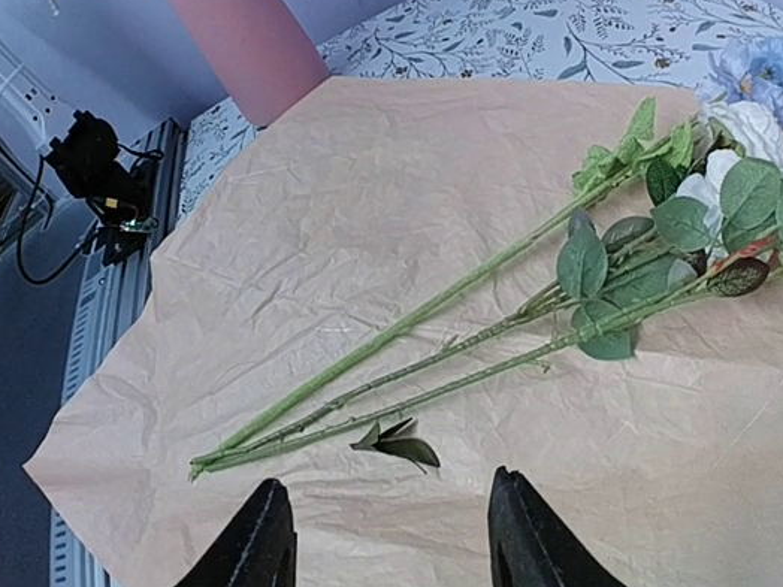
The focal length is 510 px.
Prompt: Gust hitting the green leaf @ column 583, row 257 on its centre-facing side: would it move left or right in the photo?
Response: right

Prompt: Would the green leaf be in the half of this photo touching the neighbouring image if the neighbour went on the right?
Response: yes

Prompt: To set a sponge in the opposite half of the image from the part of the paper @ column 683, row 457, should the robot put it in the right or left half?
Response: left

